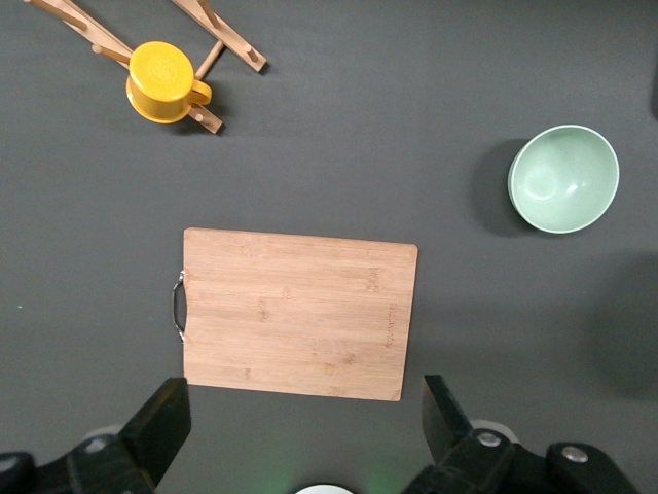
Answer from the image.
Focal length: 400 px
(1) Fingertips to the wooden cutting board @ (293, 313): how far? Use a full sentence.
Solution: The straight-line distance between the gripper tips and the wooden cutting board @ (293, 313) is 41.9 cm.
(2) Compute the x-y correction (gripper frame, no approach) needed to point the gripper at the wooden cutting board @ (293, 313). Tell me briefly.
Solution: It's 4.7 cm to the left and 6.4 cm down.
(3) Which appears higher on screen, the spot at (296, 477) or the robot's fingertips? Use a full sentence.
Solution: In the image, the robot's fingertips appear higher than the spot at (296, 477).
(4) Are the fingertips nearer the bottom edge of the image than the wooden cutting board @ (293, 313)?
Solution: Yes.
